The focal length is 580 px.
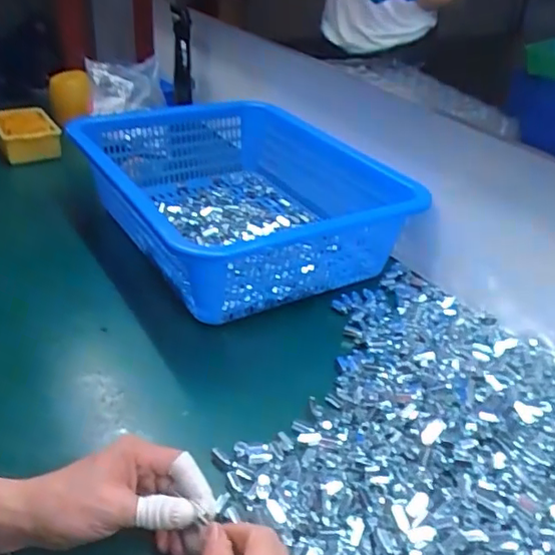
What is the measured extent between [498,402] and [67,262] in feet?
1.996

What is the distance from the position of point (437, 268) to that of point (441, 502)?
38.5cm

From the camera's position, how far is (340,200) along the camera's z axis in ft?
2.882

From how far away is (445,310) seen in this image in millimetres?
748

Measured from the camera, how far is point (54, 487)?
414mm

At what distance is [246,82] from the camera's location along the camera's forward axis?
3.333 feet

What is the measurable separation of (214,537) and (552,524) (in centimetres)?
26.6

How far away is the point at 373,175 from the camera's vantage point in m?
0.806

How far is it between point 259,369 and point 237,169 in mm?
469

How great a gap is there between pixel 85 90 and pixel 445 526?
0.999 meters

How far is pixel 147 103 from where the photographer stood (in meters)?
1.070

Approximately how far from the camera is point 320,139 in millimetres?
866

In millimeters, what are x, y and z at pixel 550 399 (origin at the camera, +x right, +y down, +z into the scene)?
(264, 118, 560)

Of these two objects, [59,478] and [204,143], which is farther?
[204,143]

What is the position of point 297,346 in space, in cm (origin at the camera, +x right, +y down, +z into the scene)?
(2.2, 7.9, 66.6)

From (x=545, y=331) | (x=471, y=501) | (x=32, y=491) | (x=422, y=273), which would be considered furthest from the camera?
(x=422, y=273)

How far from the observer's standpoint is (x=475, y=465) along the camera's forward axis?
19.14 inches

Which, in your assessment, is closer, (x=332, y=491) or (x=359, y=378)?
(x=332, y=491)

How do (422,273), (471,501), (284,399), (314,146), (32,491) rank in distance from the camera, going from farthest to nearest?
(314,146)
(422,273)
(284,399)
(471,501)
(32,491)

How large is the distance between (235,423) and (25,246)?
0.522 m

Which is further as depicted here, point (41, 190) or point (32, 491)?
point (41, 190)

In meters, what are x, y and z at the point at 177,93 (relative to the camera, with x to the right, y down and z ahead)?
(-0.187, -0.346, 1.089)

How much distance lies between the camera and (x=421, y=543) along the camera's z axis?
1.460 ft
